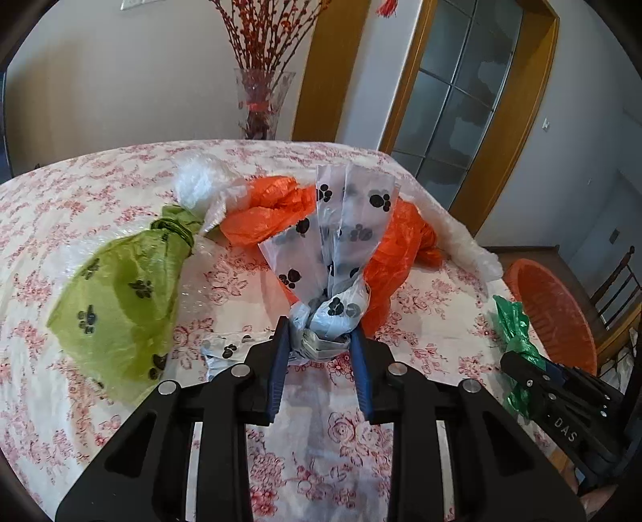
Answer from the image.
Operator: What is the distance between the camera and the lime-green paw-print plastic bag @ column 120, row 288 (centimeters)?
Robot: The lime-green paw-print plastic bag @ column 120, row 288 sits about 10.0 centimeters away.
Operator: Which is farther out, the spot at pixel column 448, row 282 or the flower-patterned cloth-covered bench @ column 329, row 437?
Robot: The spot at pixel column 448, row 282 is the farther one.
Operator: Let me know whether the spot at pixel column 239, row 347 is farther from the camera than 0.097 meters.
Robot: yes
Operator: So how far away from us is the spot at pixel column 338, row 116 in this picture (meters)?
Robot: About 0.783 meters.
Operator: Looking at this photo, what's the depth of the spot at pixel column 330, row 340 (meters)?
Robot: It's about 0.109 meters away.
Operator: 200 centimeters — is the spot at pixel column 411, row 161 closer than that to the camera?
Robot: yes
